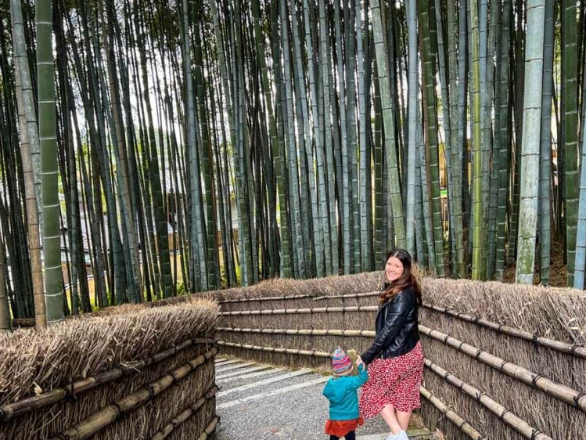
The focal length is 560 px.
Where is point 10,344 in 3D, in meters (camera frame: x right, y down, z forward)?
(-0.64, 0.28, 1.31)

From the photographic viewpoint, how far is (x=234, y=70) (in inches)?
215

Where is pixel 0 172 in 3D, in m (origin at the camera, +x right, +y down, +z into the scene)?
(-3.52, -0.57, 7.00)

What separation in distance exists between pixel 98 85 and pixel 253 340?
2.94m

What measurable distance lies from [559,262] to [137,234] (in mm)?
4431

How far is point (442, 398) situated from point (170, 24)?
522 cm

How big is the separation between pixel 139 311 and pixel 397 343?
1.04 meters

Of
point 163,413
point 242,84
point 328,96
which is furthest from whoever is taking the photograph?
point 242,84

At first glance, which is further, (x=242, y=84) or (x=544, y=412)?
(x=242, y=84)

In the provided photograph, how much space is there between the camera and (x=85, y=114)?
18.5 feet

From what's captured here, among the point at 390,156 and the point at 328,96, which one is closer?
the point at 390,156

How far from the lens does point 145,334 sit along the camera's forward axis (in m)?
1.81

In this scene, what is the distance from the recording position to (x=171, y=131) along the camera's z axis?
678cm

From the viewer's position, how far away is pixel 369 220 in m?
4.68

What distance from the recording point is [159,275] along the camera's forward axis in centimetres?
711

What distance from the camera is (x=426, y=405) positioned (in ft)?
8.82

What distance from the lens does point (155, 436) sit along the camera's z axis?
185 cm

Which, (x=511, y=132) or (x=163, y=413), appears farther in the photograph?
(x=511, y=132)

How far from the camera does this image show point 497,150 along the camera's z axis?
369 centimetres

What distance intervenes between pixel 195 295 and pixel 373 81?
251 centimetres

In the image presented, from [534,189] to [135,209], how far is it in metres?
4.81

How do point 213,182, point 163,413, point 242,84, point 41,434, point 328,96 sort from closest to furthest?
point 41,434
point 163,413
point 328,96
point 242,84
point 213,182

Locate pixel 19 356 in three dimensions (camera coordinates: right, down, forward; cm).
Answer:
(-58, 29, 122)
